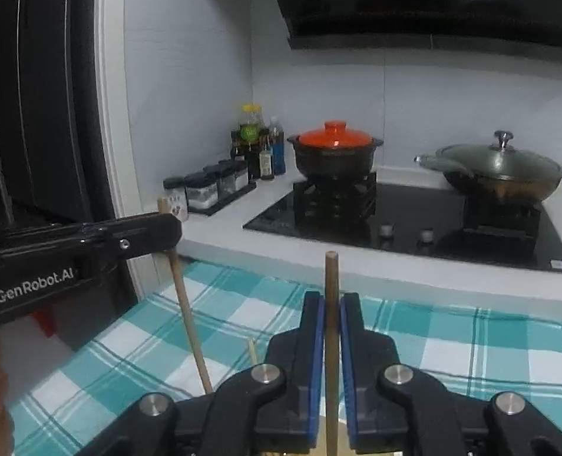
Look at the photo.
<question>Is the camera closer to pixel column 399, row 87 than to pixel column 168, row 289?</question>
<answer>no</answer>
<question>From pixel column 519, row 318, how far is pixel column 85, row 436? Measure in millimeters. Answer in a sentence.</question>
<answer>The real-world distance between pixel column 519, row 318 and pixel column 85, row 436 is approximately 721 mm.</answer>
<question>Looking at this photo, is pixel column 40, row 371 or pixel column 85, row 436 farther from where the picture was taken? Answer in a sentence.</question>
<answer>Out of pixel column 40, row 371 and pixel column 85, row 436, the one further from the camera is pixel column 40, row 371.</answer>
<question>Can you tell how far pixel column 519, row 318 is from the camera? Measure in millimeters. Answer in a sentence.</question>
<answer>In camera coordinates, pixel column 519, row 318 has a depth of 525 mm.</answer>
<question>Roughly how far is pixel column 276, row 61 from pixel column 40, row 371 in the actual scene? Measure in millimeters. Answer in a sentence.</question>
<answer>The direct distance between pixel column 276, row 61 and pixel column 40, row 371 works out to 1768 mm.</answer>
